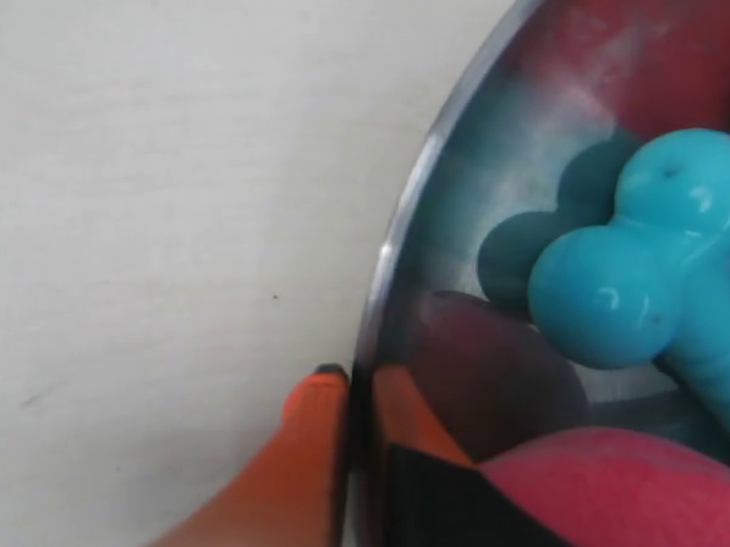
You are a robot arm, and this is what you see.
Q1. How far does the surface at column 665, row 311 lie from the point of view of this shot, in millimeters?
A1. 117 mm

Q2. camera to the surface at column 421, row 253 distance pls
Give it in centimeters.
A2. 13.0 cm

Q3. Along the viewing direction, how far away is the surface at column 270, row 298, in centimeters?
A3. 15.1 cm

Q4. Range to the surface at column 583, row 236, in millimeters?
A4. 124 mm

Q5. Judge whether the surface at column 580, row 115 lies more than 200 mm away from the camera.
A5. no

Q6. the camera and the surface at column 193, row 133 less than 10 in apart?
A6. yes

